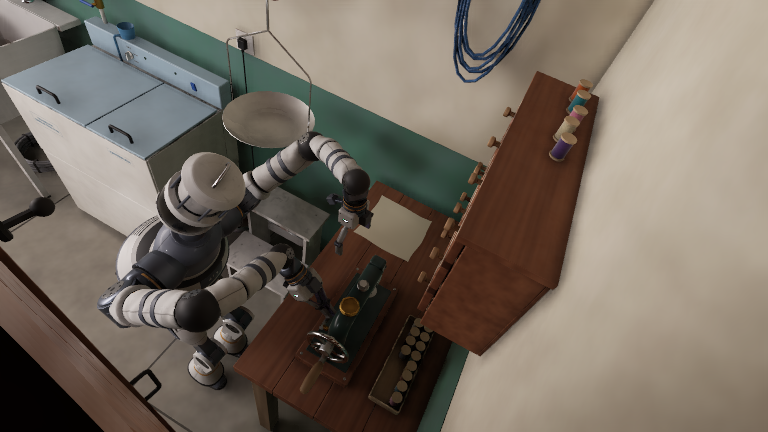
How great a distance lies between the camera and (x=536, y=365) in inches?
21.52

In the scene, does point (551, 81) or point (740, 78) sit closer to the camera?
point (740, 78)

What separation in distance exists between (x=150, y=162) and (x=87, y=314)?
0.954 meters

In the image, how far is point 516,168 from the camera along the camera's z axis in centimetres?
77.4

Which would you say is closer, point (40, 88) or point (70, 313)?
point (40, 88)

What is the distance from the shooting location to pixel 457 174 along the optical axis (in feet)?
5.204

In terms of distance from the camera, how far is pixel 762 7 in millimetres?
433

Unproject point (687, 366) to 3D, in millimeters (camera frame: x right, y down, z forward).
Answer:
(212, 105, 280)

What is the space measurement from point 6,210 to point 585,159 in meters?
2.852

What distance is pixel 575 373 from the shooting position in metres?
0.430

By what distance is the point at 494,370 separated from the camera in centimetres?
72.6

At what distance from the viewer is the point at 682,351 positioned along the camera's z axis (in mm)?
292

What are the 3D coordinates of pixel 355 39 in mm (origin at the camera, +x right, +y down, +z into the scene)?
(-100, -616, 1403)

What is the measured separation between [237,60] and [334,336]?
1.263 metres

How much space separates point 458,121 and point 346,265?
0.656m

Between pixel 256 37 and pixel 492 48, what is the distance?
96.7 cm

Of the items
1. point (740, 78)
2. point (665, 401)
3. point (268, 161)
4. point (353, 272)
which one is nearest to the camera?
point (665, 401)

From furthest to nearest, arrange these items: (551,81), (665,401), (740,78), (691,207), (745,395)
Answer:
(551,81) → (740,78) → (691,207) → (665,401) → (745,395)

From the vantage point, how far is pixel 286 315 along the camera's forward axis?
4.283 feet

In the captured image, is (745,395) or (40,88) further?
(40,88)

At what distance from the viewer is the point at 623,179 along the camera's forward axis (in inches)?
22.77

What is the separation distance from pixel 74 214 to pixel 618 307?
8.957 feet

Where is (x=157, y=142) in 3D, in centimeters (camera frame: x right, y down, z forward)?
(-89.8, -29.1, 159.3)
